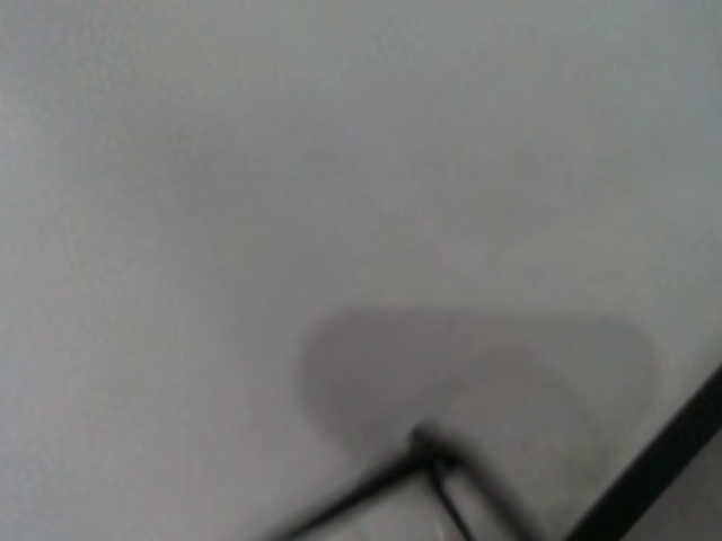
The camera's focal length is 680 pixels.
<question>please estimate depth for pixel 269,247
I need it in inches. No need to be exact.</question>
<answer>7 in, roughly.</answer>
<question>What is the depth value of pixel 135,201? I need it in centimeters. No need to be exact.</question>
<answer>About 17 cm.</answer>
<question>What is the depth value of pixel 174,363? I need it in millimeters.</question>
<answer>Roughly 181 mm.</answer>
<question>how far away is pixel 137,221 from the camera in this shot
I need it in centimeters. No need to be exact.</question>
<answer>The depth is 18 cm.</answer>
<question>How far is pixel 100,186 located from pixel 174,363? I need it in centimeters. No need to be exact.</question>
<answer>They're about 5 cm apart.</answer>
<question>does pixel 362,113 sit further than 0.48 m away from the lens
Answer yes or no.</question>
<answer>No</answer>
